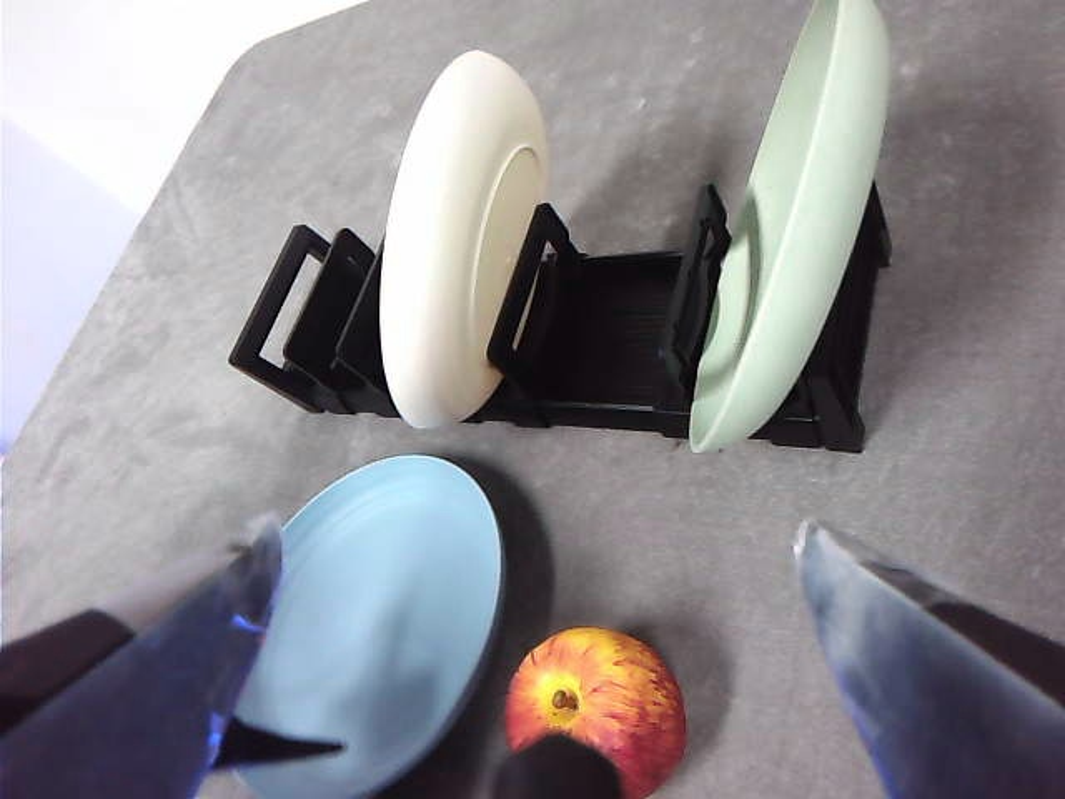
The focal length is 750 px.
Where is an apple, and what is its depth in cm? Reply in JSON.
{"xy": [599, 689], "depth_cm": 29.8}
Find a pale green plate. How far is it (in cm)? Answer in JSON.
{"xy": [799, 218], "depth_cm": 22.9}
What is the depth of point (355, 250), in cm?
54.9
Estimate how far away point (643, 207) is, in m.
0.499
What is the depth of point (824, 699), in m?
0.316
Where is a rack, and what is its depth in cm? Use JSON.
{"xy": [608, 342], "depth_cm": 45.6}
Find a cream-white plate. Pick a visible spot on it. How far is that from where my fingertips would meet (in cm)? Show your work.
Where the fingertips would meet: pixel (545, 541), depth ≈ 13.4 cm
Cream-white plate: pixel (458, 233), depth ≈ 32.6 cm
Ahead = object depth - fingertip depth = 32.6 - 13.4 = 19.2 cm
Right of the fingertips ≈ -3.8 cm
Down from the fingertips ≈ -9.7 cm
Straight-line distance = sqrt(ahead^2 + right^2 + down^2) = sqrt(19.2^2 + (-3.8)^2 + (-9.7)^2) = 21.8 cm
